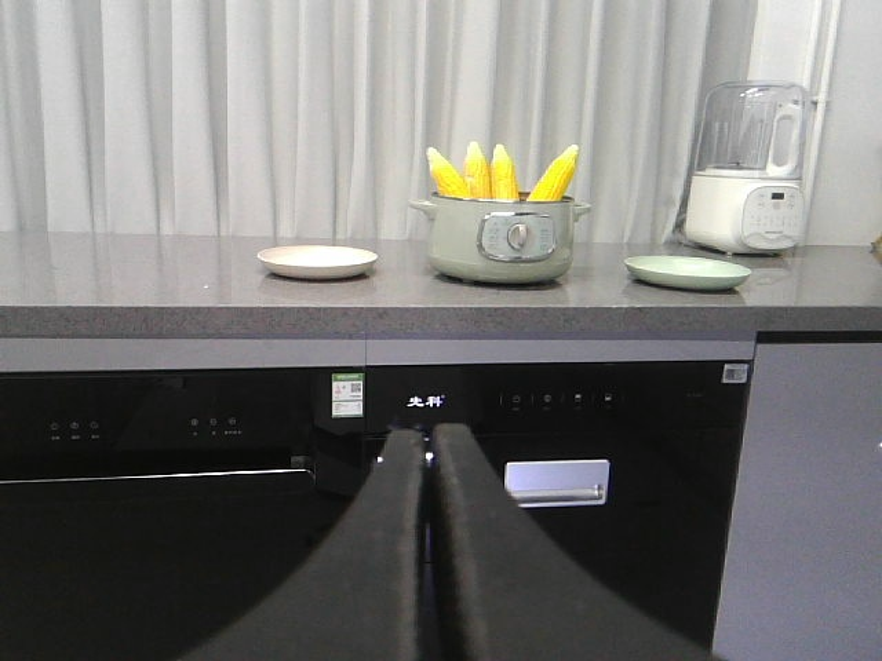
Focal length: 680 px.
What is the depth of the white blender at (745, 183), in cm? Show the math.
Actual size ≈ 37.8 cm
Edge pixels: (744, 253), (748, 82)
Size in the image = √((748 - 744)² + (253 - 82)²) = 171 px
Distance = focal length × actual size / size in the image = 680 × 37.8 / 171 = 150.3 cm
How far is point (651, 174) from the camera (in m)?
1.599
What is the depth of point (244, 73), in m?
1.435
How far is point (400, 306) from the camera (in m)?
0.932
